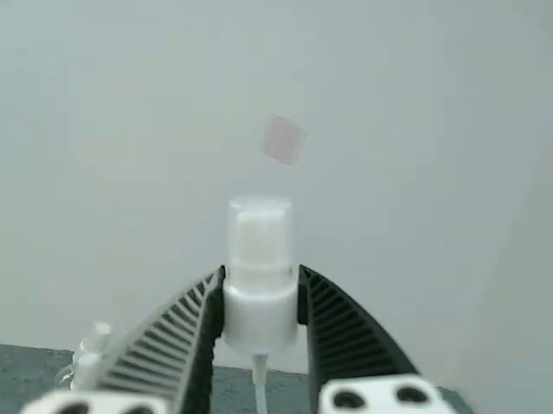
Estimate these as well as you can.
Prompt: Has the small pale square at [282, 139] got more than 100 cm of space between it and the camera? Return a boolean.
Response: false

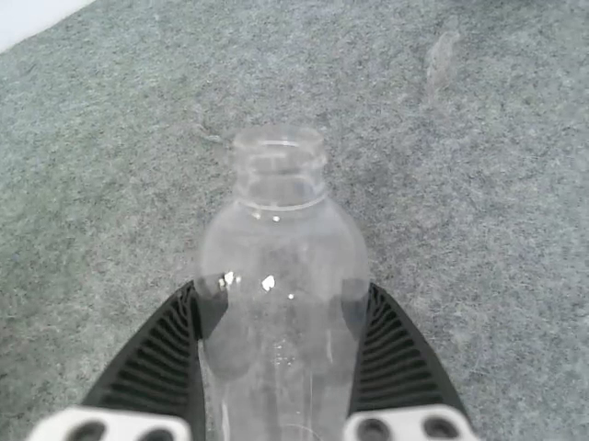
Prompt: Has the spot at pixel [2, 110] got more than 22 cm of space between it and the camera? Return a boolean.
Response: true

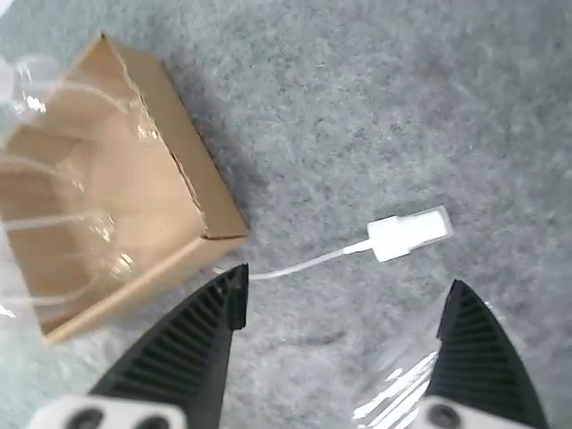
Prompt: Has the spot at pixel [288, 126] got more than 50 cm of space between it and the camera? Return a boolean.
Response: false

